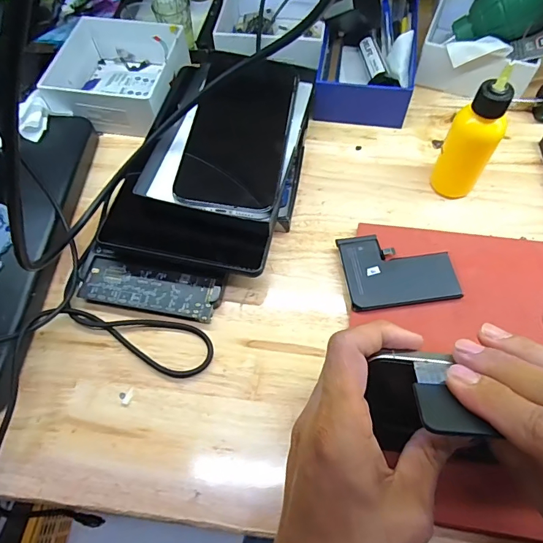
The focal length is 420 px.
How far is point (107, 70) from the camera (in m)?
0.373
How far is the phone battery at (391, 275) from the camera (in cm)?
30.2
